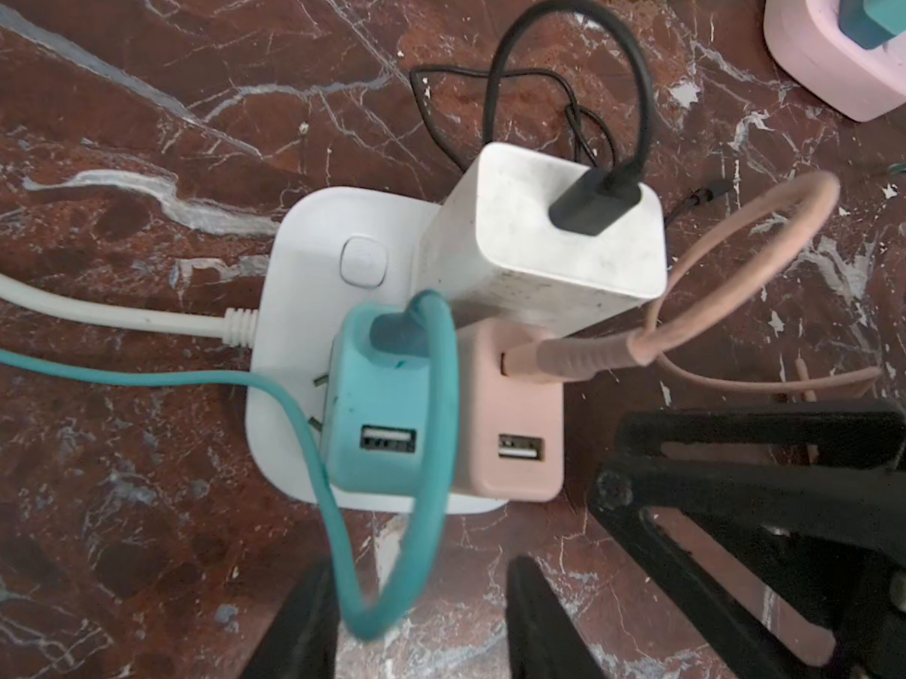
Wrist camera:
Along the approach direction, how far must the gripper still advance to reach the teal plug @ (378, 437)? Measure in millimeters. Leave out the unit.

26

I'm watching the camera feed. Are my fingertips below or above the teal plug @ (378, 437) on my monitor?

below

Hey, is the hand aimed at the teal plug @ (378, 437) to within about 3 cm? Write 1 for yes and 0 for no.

1

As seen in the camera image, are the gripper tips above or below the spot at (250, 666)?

above

